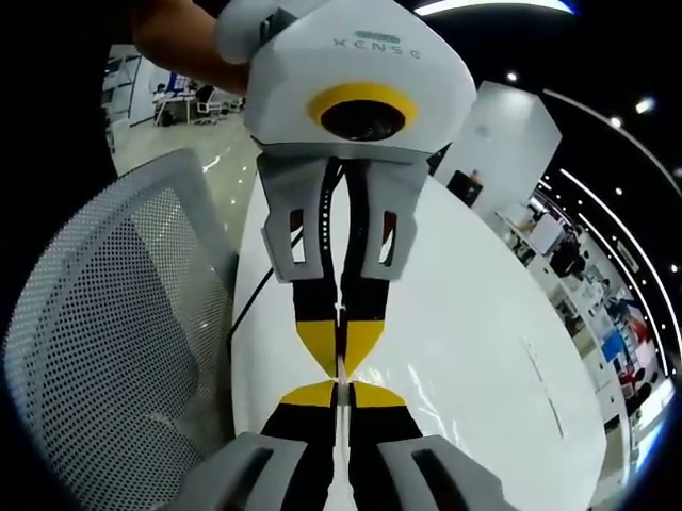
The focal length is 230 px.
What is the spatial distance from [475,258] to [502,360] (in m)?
0.382

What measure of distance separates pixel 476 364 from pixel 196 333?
0.395m

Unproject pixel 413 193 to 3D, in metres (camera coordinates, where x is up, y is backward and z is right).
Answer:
(0.041, -0.110, 0.039)

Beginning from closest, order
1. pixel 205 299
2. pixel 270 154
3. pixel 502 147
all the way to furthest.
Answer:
1. pixel 270 154
2. pixel 205 299
3. pixel 502 147

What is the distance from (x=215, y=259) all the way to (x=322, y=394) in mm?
242

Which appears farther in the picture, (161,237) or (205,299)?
(205,299)

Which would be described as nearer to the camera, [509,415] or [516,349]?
[509,415]

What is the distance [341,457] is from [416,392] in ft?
0.411

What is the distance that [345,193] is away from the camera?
0.576 metres

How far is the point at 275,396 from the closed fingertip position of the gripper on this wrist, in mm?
108

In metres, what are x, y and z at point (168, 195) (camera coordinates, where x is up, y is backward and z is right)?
(0.084, -0.185, -0.190)

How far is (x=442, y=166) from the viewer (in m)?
2.050

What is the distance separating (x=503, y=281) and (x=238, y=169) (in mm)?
2474

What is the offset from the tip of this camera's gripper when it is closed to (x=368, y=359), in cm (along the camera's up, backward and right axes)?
(-4.8, -12.0, 2.0)

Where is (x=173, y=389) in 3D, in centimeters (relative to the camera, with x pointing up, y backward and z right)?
(-10.0, -13.2, -14.2)

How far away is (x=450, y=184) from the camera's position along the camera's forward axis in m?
2.023

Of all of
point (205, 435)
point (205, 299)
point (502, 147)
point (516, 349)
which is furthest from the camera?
point (502, 147)

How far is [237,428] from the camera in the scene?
0.144m

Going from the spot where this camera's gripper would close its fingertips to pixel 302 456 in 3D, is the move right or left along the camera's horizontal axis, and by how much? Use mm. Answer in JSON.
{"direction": "left", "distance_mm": 22}

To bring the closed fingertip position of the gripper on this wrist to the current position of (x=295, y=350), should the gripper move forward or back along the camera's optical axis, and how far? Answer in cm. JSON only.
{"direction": "forward", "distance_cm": 9.6}

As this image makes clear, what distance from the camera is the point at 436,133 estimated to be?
2.49 inches

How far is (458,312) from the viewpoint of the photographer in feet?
1.244

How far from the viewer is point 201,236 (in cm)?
24.5

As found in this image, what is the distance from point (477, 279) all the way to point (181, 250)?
622 mm

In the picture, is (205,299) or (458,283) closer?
(205,299)

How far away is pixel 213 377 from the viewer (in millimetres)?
182

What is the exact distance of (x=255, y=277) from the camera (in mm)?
273
